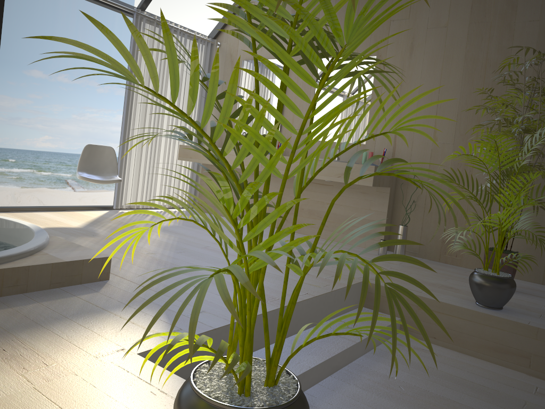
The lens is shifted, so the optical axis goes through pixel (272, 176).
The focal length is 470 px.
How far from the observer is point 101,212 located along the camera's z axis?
15.6 feet

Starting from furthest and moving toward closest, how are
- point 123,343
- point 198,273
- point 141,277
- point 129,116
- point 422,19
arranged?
point 129,116 > point 422,19 > point 198,273 > point 141,277 > point 123,343

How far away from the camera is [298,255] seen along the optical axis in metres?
3.70

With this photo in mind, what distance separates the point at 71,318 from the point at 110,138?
45.7ft

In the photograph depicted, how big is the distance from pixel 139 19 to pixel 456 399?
4.36 metres

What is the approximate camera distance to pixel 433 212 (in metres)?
4.20

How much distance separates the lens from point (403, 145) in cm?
439

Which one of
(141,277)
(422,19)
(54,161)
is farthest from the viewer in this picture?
(54,161)

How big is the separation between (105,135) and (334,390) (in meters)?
14.1

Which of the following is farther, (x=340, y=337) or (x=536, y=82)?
(x=536, y=82)

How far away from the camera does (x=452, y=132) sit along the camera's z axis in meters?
4.14

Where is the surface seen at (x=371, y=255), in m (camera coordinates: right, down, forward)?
(0.85, 0.69, 4.07)

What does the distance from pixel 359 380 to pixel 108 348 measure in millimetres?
1200

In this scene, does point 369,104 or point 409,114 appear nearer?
point 409,114

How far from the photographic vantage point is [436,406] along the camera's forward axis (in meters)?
2.06

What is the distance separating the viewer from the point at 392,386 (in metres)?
2.21

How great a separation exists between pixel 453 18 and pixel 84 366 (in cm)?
399

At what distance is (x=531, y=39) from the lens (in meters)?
3.80

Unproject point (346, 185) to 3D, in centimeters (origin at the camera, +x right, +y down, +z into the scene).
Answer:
(15, 2, 98)

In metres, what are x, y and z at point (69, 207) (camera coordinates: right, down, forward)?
(-1.97, 0.30, 4.59)

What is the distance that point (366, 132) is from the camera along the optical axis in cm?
461

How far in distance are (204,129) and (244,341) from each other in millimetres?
4906

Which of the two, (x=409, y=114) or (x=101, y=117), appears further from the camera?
(x=101, y=117)
